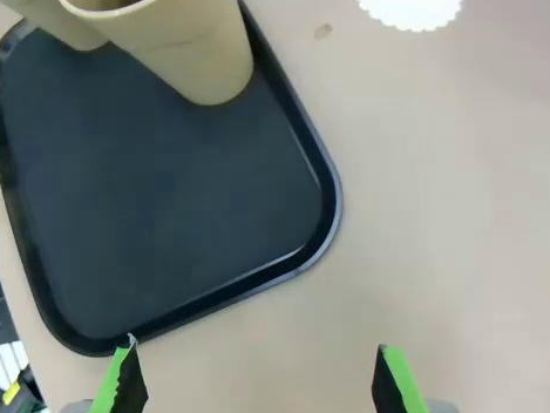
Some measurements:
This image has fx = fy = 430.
Could you tell me how far apart point (x=7, y=289) and point (x=151, y=411) really are (inches)? Roughly is fine. Digits only. Answer: 7
Looking at this photo, what's the depth of point (x=325, y=87) (inches)? Roughly is fine. Digits only. Answer: 12
what depth is point (x=7, y=289) at
Give it in inches. Roughly is fine. Digits only. Answer: 13
what is distance of point (x=443, y=72) to the camera
Give it in inches. Roughly is fine. Digits only. Answer: 12
how far away is point (x=402, y=194) from the camera in this shot
Give it in inches. Roughly is fine. Digits only. Answer: 12
Point (x=388, y=318) — depth (inches)? Roughly is fine. Digits only. Answer: 11
